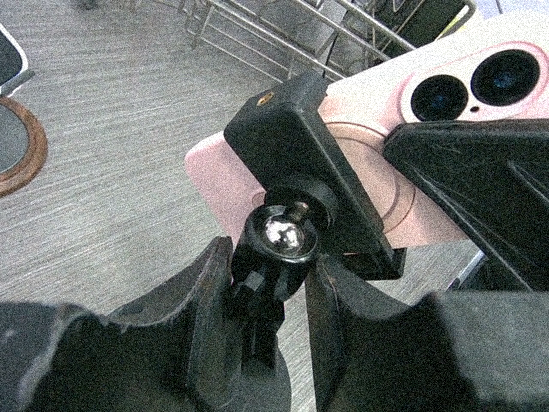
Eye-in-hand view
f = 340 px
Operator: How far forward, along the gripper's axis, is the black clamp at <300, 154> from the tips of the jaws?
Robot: approx. 0.008 m
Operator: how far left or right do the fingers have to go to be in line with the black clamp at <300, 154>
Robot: 0.012 m to the right
